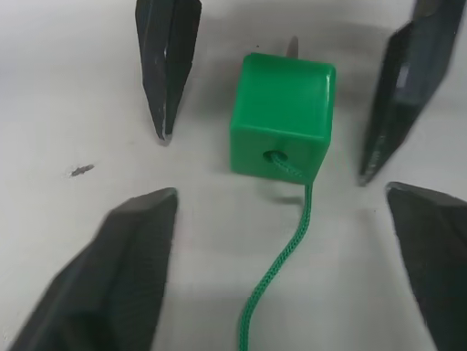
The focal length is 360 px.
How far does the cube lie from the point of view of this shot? 100 mm
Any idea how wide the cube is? 28 mm
